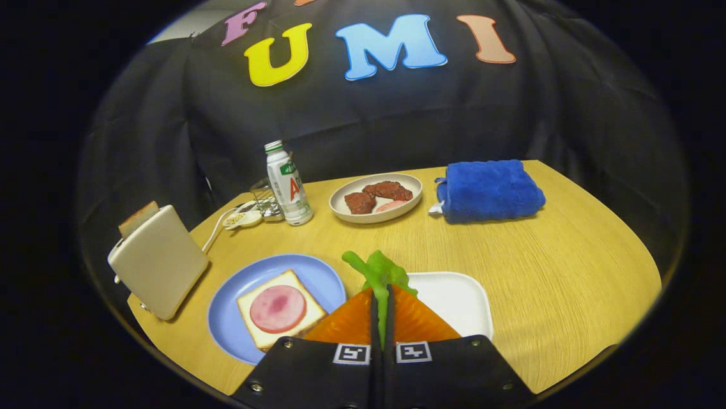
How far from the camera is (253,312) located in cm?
18.1

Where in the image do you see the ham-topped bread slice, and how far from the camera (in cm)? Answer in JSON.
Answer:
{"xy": [279, 309], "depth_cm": 18.2}

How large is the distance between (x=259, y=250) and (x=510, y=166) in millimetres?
511

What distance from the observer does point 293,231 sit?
16.54 inches

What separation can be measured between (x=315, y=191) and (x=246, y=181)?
47.3cm

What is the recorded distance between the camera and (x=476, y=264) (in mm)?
225

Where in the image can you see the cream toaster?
(158, 261)

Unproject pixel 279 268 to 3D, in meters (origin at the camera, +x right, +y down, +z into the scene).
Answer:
(-0.127, 0.108, 0.284)

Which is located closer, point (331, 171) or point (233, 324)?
point (233, 324)

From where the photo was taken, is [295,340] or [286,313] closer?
[295,340]

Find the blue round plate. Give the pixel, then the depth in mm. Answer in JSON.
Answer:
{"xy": [324, 277], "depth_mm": 246}

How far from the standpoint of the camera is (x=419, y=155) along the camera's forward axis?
2.208 ft

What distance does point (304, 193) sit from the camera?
44.4 centimetres

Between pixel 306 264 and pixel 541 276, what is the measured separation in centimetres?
30.7

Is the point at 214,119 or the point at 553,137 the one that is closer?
the point at 553,137

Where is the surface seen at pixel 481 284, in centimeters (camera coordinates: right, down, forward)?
(13.2, 10.5, 19.3)

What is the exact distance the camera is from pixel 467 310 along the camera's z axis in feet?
0.516

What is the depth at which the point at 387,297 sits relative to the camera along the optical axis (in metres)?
0.118

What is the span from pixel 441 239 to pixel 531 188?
7.06 inches

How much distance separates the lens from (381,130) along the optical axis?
2.161 ft

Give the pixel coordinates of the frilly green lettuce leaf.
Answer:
(380, 270)

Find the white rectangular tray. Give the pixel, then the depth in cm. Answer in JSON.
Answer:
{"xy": [461, 300], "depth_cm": 17.3}
